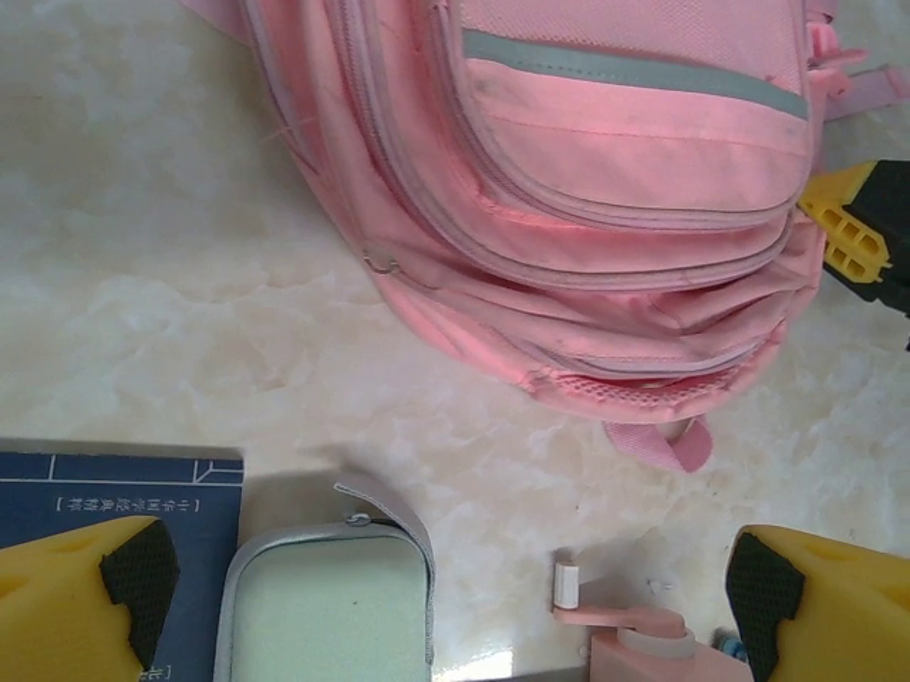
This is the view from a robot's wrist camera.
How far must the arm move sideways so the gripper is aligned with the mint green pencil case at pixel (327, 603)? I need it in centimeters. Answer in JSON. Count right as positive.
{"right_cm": -4.4}
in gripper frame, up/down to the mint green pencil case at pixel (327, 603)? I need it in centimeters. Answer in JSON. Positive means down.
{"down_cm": 9.9}
